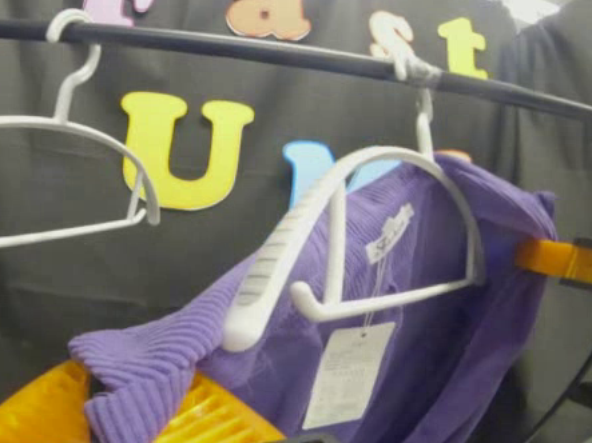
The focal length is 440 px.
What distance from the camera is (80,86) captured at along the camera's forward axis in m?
0.930

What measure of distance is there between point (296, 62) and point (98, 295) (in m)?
0.828

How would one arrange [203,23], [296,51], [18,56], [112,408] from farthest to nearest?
[203,23] > [18,56] > [296,51] > [112,408]

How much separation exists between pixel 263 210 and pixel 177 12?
2.200 feet

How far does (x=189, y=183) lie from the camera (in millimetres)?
1040

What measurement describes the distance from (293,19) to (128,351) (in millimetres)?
1248

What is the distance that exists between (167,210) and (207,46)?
78.2cm

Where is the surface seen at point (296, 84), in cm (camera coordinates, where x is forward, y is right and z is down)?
(114.5, 1.6, -42.1)

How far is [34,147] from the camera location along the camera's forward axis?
87.5 centimetres

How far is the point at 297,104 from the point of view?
3.753 ft

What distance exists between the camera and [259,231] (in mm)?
1090

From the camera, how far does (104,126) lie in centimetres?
96.1

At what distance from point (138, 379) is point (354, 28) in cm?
134.2

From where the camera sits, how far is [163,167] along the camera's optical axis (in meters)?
1.018

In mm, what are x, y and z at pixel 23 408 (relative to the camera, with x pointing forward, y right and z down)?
(88, -62, 62)

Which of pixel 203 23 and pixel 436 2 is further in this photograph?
pixel 436 2

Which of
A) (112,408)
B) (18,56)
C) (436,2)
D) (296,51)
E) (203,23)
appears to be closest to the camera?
(112,408)

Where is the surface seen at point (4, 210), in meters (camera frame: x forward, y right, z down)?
(0.813, -0.656, -0.006)

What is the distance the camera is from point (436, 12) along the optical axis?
1350 millimetres

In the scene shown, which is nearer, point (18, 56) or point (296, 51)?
point (296, 51)

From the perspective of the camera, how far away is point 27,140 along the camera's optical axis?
86.6cm

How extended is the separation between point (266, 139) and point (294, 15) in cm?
45.0

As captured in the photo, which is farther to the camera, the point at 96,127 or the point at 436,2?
the point at 436,2
